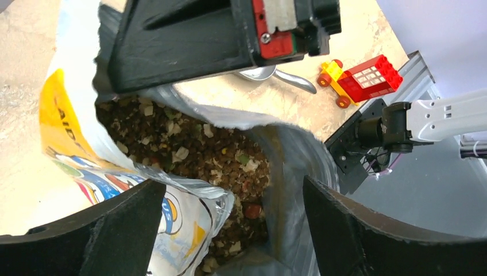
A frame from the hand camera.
Would the fingertips end up short of the bag located at (87, 33) if the gripper moved forward exactly 3 cm?
(A) Yes
(B) No
B
What horizontal direction, left or right, takes the bag located at (87, 33) to the metal scoop located at (259, 74) in this picture?
(A) left
(B) right
B
To reach the bag located at (87, 33), which is stationary, would the metal scoop located at (259, 74) move closer to the camera or farther from the camera?
(A) farther
(B) closer
B
